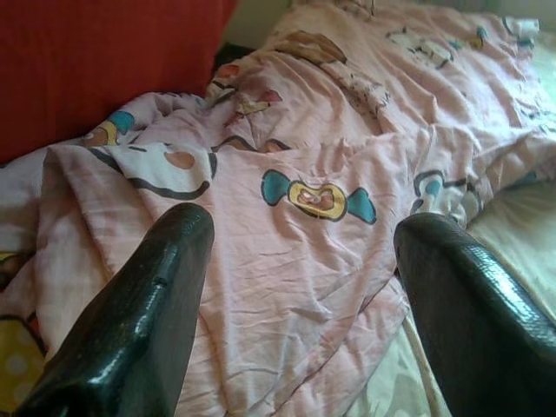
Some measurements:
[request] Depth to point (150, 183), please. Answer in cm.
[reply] 33.5 cm
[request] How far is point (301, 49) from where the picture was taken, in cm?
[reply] 80.7 cm
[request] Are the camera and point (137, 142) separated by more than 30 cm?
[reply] yes
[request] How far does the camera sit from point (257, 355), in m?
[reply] 0.300 m
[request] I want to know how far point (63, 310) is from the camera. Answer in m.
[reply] 0.259 m
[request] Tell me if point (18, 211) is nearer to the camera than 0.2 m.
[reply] no
